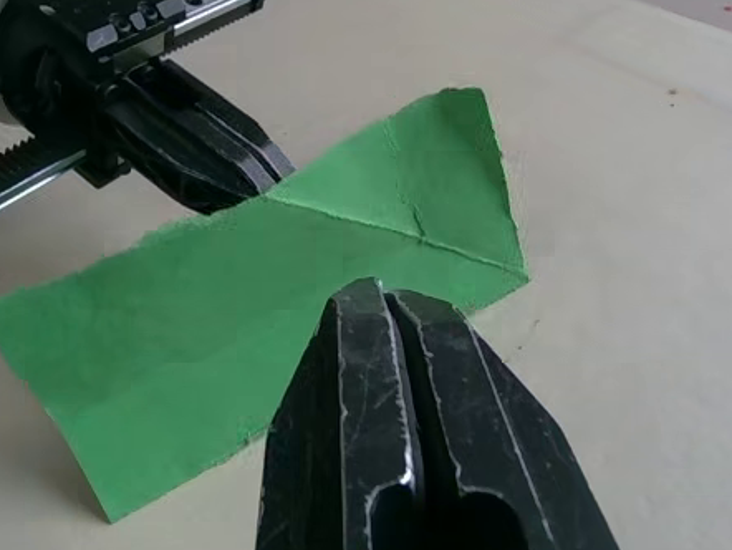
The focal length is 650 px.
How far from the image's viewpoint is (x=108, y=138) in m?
0.190

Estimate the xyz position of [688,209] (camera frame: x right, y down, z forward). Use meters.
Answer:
(0.114, -0.023, 0.231)

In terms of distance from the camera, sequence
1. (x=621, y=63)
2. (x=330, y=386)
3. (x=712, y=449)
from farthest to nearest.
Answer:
(x=621, y=63), (x=712, y=449), (x=330, y=386)

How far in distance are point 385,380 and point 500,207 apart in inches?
6.27

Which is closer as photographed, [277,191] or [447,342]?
[447,342]

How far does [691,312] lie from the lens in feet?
0.667

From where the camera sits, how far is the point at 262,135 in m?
0.191

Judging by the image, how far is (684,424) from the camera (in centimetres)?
18.2

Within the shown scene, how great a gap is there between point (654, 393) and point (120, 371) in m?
0.154

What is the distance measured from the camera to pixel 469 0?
0.343m

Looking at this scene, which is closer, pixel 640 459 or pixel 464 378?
pixel 464 378

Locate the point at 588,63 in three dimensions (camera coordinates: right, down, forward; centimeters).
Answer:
(10.2, -9.7, 29.3)

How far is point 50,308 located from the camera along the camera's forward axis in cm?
17.3

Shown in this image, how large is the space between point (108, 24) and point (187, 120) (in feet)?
0.117

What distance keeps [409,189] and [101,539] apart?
0.456ft

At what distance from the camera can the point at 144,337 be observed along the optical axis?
0.615 ft

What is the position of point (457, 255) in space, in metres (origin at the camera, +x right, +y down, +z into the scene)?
(0.031, -0.007, 0.219)

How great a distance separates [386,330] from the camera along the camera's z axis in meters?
0.075

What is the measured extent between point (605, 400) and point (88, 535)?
153 mm

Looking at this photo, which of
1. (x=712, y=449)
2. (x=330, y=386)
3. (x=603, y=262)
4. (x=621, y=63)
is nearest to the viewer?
(x=330, y=386)

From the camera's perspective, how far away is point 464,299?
0.213 metres

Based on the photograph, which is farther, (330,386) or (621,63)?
(621,63)

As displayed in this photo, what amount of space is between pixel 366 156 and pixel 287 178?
0.029m
